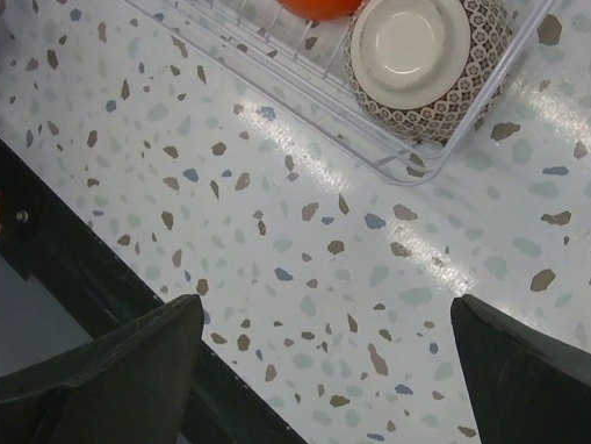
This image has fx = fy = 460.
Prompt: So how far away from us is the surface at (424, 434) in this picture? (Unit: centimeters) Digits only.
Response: 38

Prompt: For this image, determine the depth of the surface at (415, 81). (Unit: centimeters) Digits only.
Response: 27

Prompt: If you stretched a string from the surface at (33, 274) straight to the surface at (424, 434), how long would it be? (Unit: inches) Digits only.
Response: 20

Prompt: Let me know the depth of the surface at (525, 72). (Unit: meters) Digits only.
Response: 0.31

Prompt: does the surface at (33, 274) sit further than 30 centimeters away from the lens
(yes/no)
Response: Yes

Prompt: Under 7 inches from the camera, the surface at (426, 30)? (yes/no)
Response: No

